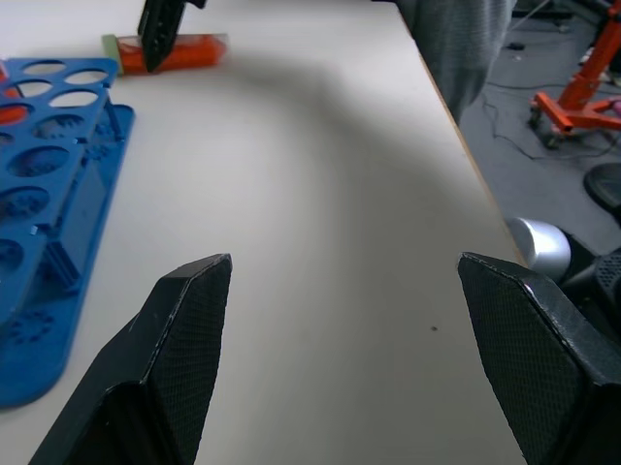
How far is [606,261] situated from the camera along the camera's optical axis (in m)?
0.283

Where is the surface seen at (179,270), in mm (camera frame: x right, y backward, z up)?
(-29, -86, -8)

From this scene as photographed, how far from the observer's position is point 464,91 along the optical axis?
66.6cm

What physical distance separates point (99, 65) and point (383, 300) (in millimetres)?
262

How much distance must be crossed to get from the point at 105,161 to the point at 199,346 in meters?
0.234

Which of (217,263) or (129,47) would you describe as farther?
(129,47)

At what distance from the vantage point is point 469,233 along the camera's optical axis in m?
0.227

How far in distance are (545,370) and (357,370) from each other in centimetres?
10.8

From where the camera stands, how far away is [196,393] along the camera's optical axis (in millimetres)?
74

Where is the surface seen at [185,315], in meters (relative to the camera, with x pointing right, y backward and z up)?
(-0.023, -0.072, -0.015)

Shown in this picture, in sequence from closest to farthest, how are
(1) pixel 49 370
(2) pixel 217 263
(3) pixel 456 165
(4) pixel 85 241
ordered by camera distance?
(2) pixel 217 263 < (1) pixel 49 370 < (4) pixel 85 241 < (3) pixel 456 165

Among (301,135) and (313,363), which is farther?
(301,135)

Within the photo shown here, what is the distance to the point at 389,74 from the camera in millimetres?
387

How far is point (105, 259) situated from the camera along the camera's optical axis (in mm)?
208

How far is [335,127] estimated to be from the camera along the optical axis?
0.308m

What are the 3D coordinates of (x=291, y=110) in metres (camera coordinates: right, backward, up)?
(-0.016, -0.324, 0.104)

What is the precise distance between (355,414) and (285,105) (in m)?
0.260

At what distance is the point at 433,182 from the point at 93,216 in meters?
0.213

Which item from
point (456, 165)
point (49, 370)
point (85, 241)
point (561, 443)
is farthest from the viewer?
point (456, 165)

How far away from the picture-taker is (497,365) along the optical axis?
81 mm

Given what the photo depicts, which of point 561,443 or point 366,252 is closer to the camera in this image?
point 561,443

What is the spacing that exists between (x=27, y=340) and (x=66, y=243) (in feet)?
0.151

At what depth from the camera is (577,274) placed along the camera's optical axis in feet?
1.003
